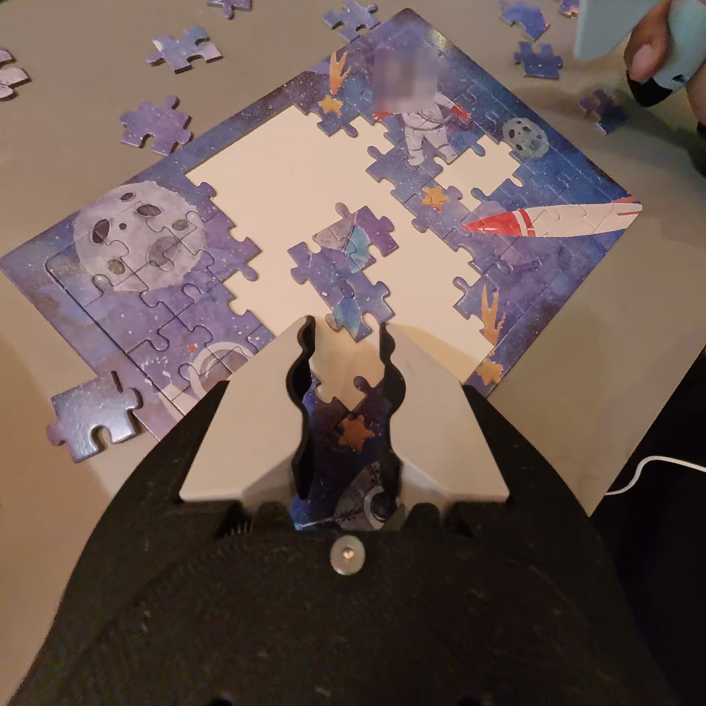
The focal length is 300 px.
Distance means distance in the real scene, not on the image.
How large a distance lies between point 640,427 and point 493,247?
12.8 centimetres

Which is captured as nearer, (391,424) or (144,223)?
(391,424)

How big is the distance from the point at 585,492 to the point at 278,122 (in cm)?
26.8

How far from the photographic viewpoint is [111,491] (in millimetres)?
127

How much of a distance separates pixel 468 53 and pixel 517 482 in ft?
0.93

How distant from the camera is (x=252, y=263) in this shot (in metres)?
0.16

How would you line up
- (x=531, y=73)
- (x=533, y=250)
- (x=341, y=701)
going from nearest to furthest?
(x=341, y=701)
(x=533, y=250)
(x=531, y=73)

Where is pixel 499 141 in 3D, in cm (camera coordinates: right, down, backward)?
(9.7, -13.9, -19.6)

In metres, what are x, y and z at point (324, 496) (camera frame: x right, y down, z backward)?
(-0.013, 0.066, -0.136)

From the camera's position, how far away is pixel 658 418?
16.9cm

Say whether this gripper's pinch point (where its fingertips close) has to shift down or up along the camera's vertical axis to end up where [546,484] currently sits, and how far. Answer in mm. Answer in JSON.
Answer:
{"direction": "down", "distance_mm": 43}

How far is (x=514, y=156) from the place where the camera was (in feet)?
0.64

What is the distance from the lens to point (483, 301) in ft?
0.55

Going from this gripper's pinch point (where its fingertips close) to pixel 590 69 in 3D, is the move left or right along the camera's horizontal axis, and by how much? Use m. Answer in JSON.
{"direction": "right", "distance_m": 0.177}

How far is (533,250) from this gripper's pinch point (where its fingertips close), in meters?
0.12

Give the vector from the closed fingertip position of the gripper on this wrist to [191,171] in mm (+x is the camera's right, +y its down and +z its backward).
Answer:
(-90, -86, -12)

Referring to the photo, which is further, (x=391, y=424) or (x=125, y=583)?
(x=391, y=424)

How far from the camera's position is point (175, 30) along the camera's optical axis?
184 millimetres

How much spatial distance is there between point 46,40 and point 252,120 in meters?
0.12

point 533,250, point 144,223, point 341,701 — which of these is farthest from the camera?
point 533,250

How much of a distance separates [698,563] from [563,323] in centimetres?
11.9

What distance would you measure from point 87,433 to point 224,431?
0.10m

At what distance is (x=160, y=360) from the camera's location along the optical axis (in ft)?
0.46

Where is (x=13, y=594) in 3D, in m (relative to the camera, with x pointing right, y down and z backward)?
(-0.132, 0.094, -0.115)

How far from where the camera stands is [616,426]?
0.16 meters

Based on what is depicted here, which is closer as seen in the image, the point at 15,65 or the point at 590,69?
the point at 15,65

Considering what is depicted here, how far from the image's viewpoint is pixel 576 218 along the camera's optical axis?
7.44 inches
